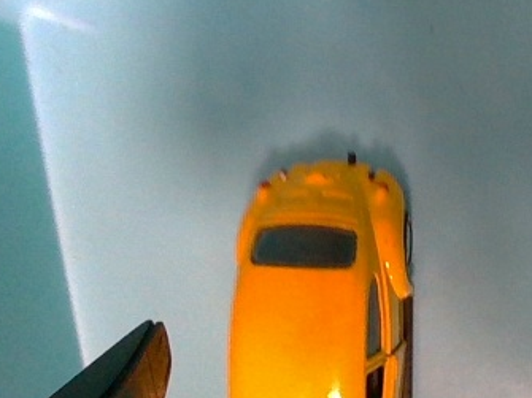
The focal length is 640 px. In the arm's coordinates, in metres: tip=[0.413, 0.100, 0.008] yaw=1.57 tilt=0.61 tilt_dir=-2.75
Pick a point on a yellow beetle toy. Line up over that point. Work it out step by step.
Yellow beetle toy: pixel (319, 375)
Where the gripper would land: (456, 280)
Error right in the image ~ -0.026 m
Error up in the image ~ -0.019 m
Image right, in the arm's axes = (cos(yaw), sin(yaw)) = (cos(1.57), sin(1.57)) = (0.001, 1.000)
Image up, in the arm's axes = (-sin(yaw), cos(yaw)) = (-1.000, 0.001)
Move = error right * image right + error up * image up = -0.026 * (0.001, 1.000) + (-0.019) * (-1.000, 0.001) = (0.019, -0.026) m
Goal = tip + move = (0.413, 0.100) + (0.019, -0.026) = (0.432, 0.074) m
Distance to move = sqrt(0.019**2 + (-0.026)**2) = 0.032 m
Lined up before the move (within 0.02 m)? 0.032 >= 0.02, so no
